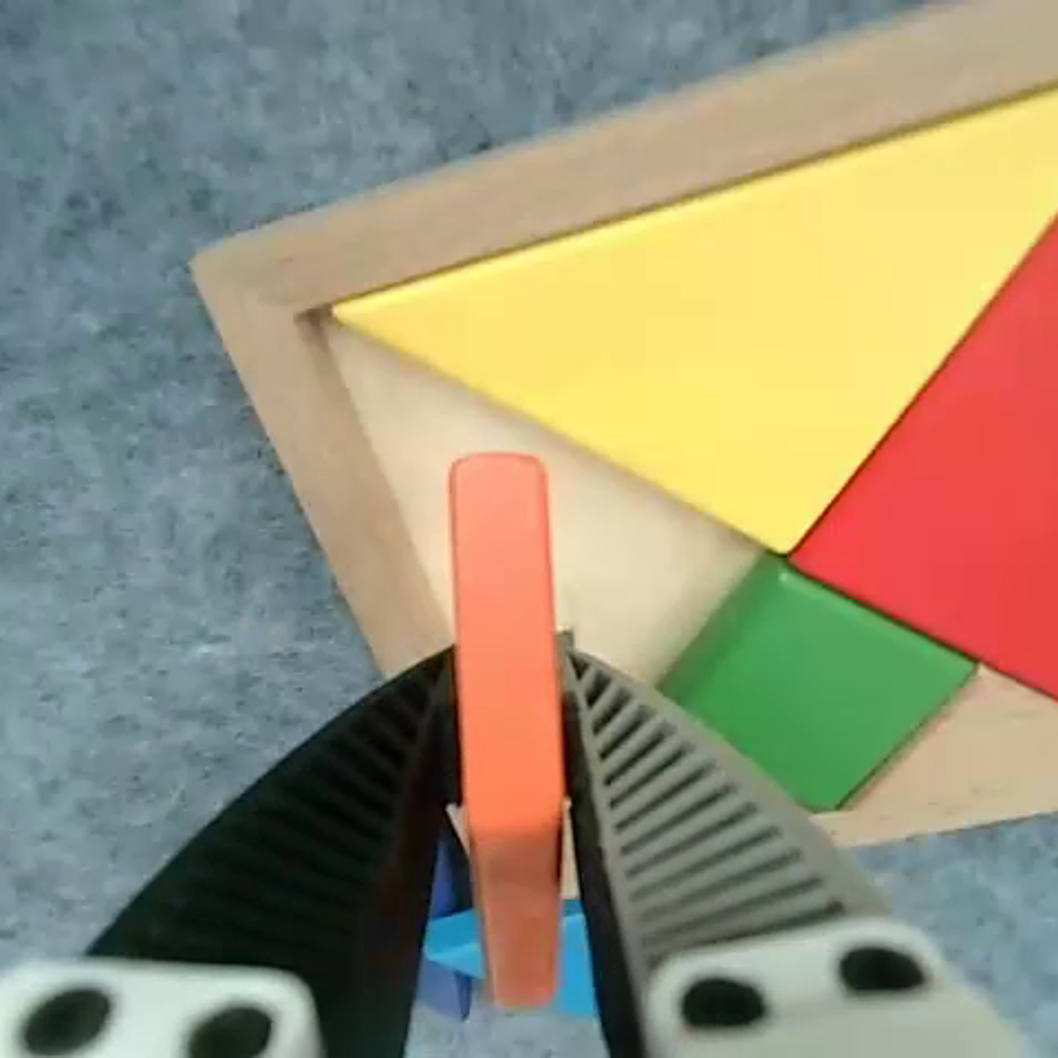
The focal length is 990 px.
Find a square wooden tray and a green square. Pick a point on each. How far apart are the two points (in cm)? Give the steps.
Square wooden tray: at (278, 375), depth ≈ 12.7 cm
Green square: at (805, 673), depth ≈ 14.6 cm
Gap in the image plane ≈ 8.3 cm
Depth gap = 14.6 - 12.7 = 1.9 cm
Total distance = √(gap in the image plane² + depth gap²) = √(8.3² + 1.9²) = 8.5 cm
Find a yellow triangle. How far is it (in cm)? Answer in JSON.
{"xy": [717, 355], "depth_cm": 12.2}
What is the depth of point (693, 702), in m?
0.15
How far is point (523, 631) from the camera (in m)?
0.10
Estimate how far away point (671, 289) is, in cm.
11.8
